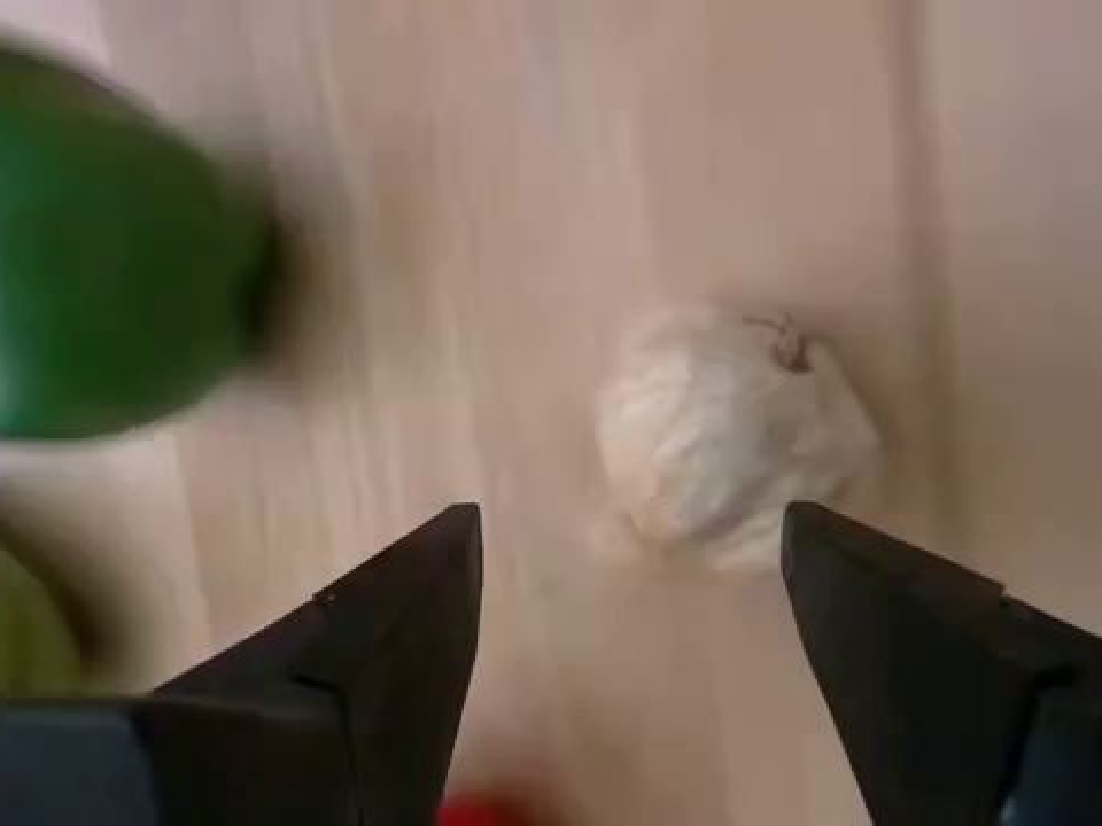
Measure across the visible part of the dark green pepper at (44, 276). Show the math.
Physical size ≈ 7.1 cm
Endpoints: (44, 58), (44, 437)
Size in pixels = 437 - 58 = 379 px
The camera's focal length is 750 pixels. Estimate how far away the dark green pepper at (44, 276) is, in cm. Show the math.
Depth = focal length * physical size / size in pixels = 750 * 7.1 / 379 = 14.1 cm
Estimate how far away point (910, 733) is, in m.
0.074
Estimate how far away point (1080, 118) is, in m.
0.122
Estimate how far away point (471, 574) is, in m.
0.098
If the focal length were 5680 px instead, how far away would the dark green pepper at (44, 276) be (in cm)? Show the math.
Depth = focal length * physical size / size in pixels = 5680 * 7.1 / 379 = 106.4 cm
